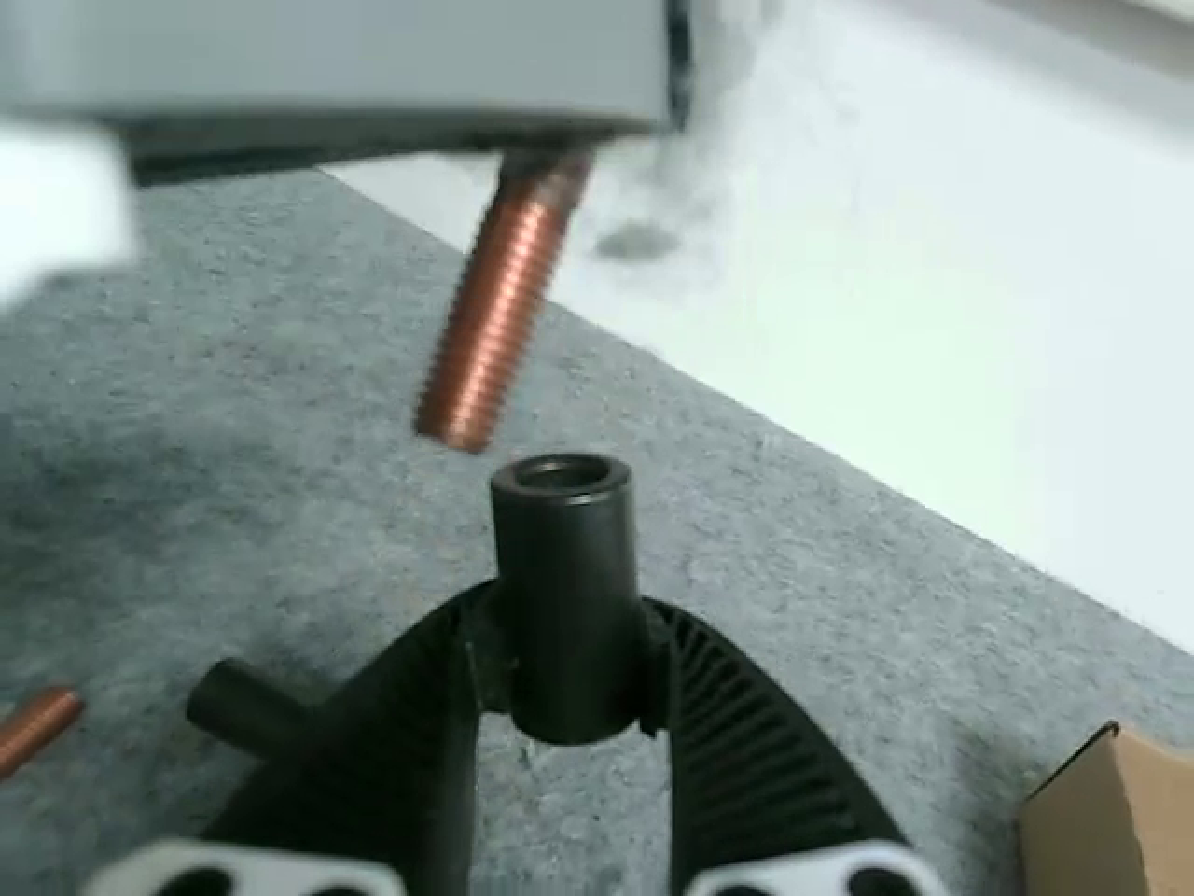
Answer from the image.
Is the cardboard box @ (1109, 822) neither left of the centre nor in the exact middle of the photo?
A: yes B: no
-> A
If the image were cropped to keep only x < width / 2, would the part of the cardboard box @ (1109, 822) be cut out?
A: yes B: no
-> A
